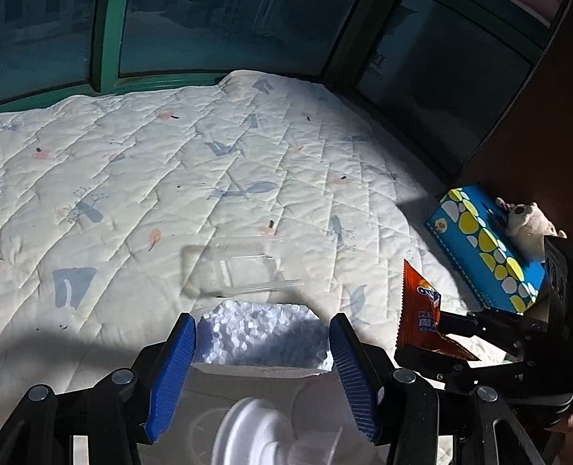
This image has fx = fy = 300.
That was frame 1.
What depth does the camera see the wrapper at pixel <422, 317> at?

202 millimetres

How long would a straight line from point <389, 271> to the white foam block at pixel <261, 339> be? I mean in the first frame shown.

296 millimetres

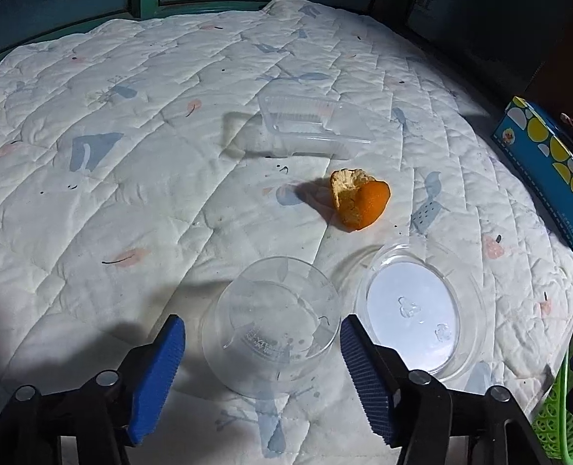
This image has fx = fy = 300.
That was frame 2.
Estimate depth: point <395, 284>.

182 millimetres

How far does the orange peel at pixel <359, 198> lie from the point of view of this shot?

189 millimetres

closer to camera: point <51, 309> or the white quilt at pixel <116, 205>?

point <51, 309>

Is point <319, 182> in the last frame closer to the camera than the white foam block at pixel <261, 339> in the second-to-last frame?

no

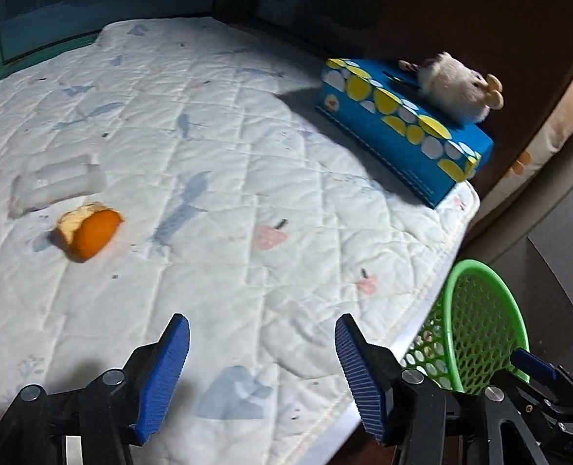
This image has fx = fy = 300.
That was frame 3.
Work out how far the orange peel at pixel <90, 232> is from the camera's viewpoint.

183 millimetres

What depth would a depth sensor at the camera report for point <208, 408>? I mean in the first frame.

200 millimetres

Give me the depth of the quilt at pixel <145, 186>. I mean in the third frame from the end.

320 millimetres

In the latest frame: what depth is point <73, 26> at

394 millimetres

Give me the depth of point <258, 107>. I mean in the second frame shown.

260 millimetres

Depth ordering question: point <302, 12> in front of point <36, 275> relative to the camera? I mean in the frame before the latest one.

no

